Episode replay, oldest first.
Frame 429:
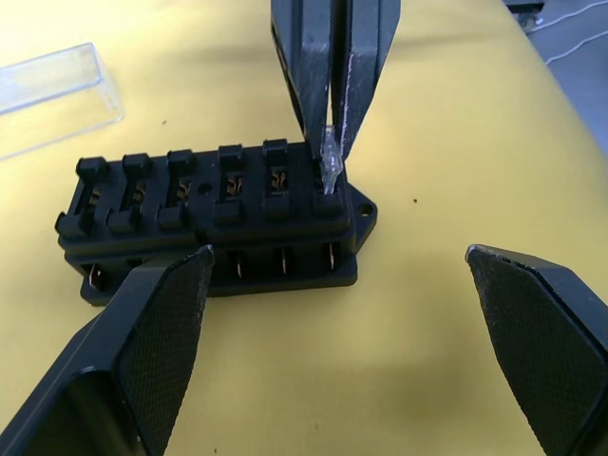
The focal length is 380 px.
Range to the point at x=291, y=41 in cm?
around 9.5 cm

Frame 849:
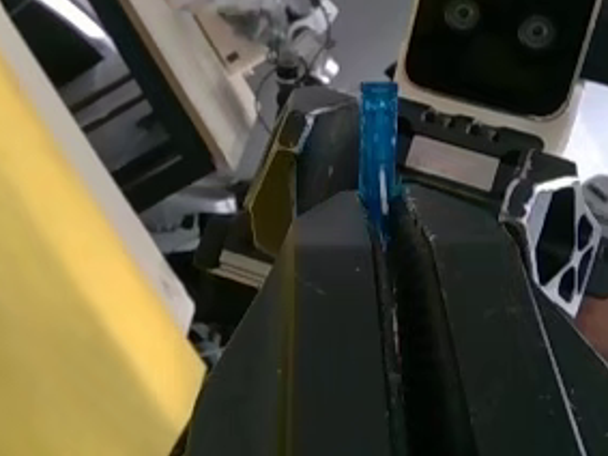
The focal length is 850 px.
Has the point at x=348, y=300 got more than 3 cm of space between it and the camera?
yes

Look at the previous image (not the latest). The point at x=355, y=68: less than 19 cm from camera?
yes

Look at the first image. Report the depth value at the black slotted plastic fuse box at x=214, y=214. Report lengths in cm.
around 11.4 cm

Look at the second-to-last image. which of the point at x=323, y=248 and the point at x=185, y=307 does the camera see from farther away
the point at x=323, y=248

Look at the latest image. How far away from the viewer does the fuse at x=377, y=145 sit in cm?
around 9.5 cm

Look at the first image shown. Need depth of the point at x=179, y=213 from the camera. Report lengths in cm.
around 11.5 cm

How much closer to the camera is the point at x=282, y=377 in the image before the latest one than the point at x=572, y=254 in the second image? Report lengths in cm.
6.3 cm

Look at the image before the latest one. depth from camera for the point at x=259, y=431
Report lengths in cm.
around 10.8 cm

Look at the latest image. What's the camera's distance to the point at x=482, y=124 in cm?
around 19.8 cm

